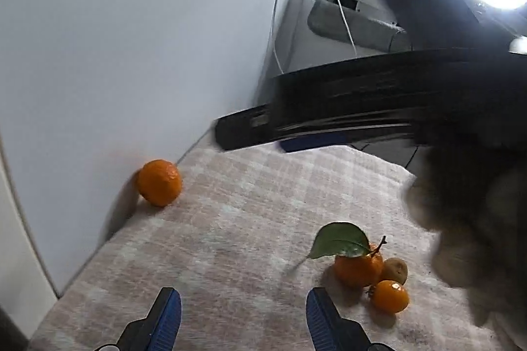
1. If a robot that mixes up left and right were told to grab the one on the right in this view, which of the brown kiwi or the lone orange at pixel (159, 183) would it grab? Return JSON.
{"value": "the lone orange"}
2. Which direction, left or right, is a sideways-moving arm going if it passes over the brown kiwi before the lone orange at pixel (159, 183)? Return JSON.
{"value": "left"}
